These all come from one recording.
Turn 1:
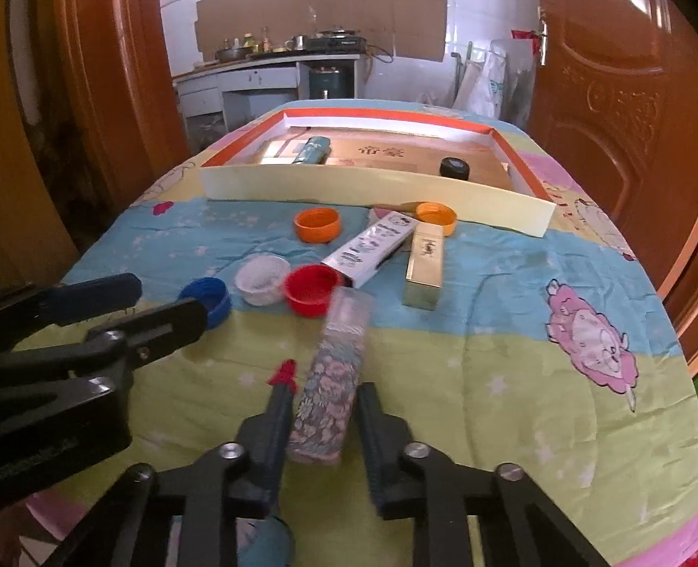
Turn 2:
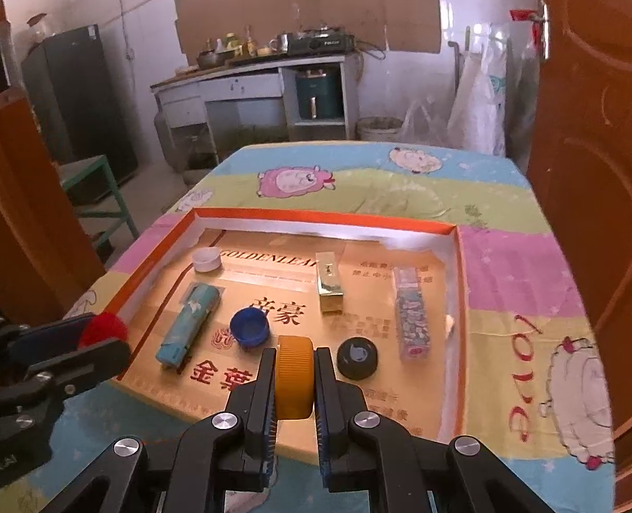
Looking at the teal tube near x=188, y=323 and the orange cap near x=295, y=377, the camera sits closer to the orange cap.
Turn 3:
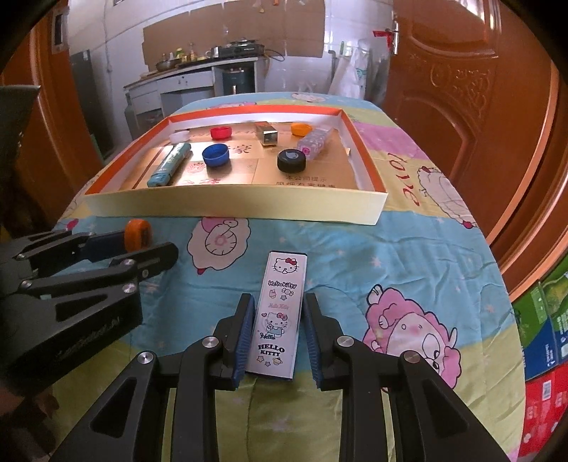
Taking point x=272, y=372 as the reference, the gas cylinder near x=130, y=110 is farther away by 54.8in.
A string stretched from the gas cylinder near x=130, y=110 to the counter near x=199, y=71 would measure 36.3in.
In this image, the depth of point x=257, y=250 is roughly 6.1in.
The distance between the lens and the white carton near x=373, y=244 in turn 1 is 7.3in.
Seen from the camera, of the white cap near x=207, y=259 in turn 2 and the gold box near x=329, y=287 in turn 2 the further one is the white cap.
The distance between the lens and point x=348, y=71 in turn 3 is 39.5in.
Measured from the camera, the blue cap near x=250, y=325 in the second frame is 9.5in away.
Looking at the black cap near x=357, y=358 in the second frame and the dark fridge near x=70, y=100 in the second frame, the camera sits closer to the black cap.
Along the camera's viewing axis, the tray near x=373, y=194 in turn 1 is 9.1in out.
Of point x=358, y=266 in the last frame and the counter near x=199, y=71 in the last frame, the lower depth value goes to point x=358, y=266 in the last frame.
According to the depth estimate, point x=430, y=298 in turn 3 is 4.9in from the camera.
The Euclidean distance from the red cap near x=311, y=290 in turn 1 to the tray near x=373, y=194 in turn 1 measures 4.0in.
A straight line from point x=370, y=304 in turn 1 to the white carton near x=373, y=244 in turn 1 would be 2.1in long.
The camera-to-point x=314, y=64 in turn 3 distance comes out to 57.8in.
